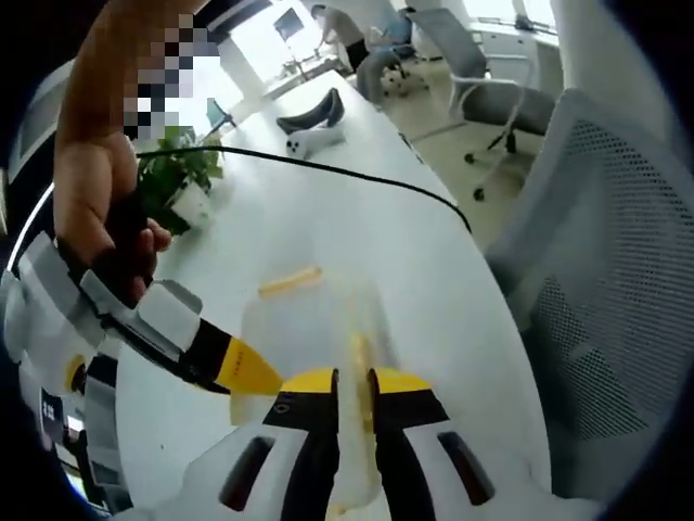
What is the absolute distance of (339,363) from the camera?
202 millimetres

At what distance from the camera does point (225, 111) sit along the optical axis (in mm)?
1466

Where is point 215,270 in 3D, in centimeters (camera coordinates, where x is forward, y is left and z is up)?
(38.0, 26.0, -1.8)

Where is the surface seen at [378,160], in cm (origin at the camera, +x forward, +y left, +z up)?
(34.4, -4.2, 16.2)

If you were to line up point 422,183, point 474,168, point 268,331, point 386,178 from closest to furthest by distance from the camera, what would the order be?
point 268,331 → point 422,183 → point 386,178 → point 474,168

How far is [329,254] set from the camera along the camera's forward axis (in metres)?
0.28

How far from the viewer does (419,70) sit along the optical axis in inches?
104.67

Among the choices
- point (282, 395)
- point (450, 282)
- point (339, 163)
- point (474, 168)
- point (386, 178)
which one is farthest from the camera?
point (474, 168)

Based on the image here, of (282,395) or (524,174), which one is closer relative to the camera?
(282,395)

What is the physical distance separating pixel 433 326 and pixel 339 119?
51.9 cm

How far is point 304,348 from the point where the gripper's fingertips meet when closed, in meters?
0.12

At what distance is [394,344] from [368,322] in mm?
34

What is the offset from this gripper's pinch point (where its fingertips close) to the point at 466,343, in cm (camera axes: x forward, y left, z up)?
(4.3, -9.8, -1.8)

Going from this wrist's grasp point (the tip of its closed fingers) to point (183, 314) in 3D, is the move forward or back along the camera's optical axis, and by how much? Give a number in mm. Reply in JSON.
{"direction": "back", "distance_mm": 46}

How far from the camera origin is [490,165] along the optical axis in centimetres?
117.4

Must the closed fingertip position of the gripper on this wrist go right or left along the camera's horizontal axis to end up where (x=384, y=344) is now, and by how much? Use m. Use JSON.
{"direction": "right", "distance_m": 0.031}

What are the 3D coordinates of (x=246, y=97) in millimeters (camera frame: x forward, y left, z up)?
(3662, 2305, 3550)

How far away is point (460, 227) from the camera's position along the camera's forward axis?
0.737ft

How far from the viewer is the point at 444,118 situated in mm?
1631

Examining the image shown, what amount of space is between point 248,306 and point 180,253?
0.43 meters

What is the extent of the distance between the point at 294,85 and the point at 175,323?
3686mm

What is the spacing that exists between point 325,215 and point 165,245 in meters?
0.22

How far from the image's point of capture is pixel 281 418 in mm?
64

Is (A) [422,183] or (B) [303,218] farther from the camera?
(B) [303,218]

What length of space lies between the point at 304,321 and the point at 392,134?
0.35m

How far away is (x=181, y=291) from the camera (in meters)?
0.09

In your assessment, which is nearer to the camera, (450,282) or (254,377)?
(254,377)
